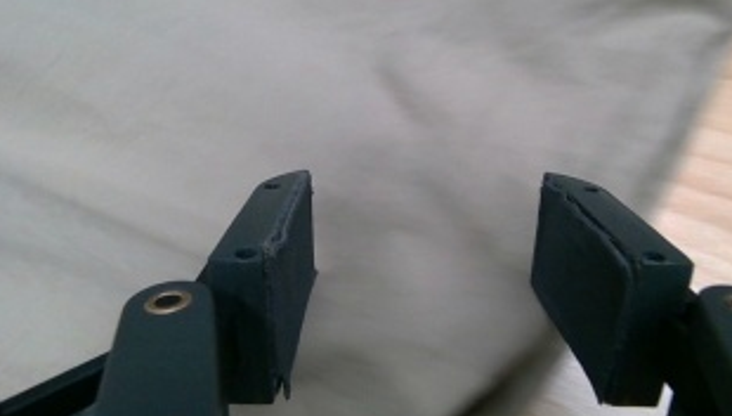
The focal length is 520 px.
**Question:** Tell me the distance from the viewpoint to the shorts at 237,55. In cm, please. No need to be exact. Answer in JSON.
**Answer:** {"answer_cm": 16}

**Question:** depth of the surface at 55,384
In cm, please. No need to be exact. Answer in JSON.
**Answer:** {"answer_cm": 7}

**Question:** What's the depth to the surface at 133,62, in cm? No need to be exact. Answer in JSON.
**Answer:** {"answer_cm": 16}

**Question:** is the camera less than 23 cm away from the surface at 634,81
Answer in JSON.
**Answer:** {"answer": true}

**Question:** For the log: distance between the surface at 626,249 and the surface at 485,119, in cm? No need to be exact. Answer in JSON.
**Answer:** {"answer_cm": 7}

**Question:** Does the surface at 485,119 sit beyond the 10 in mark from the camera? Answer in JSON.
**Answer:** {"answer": false}

